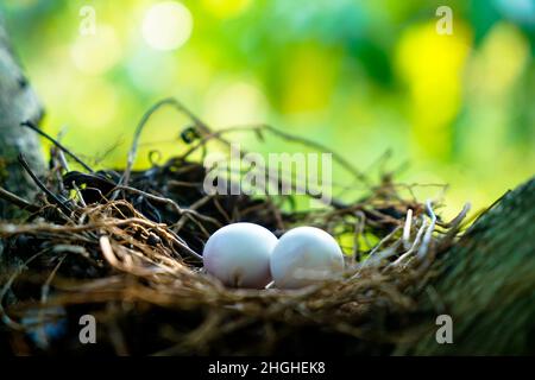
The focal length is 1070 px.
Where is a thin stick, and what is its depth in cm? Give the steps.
Pixel: (55, 143)
Edges: (23, 121), (93, 171)
Apparent span = √((93 − 23)² + (171 − 121)²) = 86 px
True span ≈ 3.7 cm
Depth = focal length × true span ÷ apparent span = 1070 × 3.7 ÷ 86 = 46.0 cm
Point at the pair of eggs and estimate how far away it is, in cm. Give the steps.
Pixel: (271, 257)
Edges: (203, 254), (342, 258)
Apparent span = √((342 − 203)² + (258 − 254)²) = 139 px
True span ≈ 5.4 cm
Depth = focal length × true span ÷ apparent span = 1070 × 5.4 ÷ 139 = 41.6 cm
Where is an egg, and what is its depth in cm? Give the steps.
Pixel: (240, 255)
Edges: (202, 255), (270, 254)
Apparent span = √((270 − 202)² + (255 − 254)²) = 68 px
True span ≈ 2.7 cm
Depth = focal length × true span ÷ apparent span = 1070 × 2.7 ÷ 68 = 42.5 cm
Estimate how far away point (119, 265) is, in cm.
36.9
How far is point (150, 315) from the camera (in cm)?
36.3
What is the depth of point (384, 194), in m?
0.533
